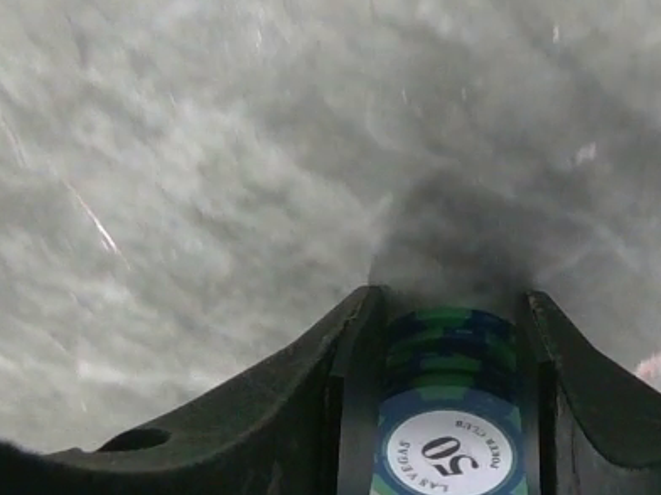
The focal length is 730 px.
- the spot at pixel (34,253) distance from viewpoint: 6.5 inches
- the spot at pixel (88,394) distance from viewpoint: 7.3 inches
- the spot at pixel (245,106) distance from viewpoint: 5.4 inches
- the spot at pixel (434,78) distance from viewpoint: 4.9 inches
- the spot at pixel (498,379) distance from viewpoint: 5.4 inches
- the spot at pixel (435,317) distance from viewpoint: 5.8 inches
